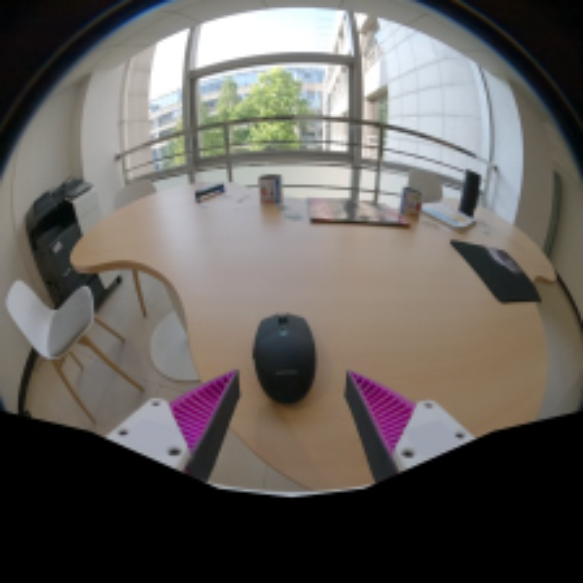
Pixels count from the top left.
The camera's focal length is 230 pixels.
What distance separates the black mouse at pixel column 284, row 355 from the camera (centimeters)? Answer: About 21.2 cm.
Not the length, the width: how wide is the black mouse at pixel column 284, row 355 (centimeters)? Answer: The black mouse at pixel column 284, row 355: about 5.6 cm.
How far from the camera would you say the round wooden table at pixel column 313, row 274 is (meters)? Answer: Maybe 0.372 m.
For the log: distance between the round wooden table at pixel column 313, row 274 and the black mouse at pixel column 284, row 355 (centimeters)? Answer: Looks like 18.8 cm.
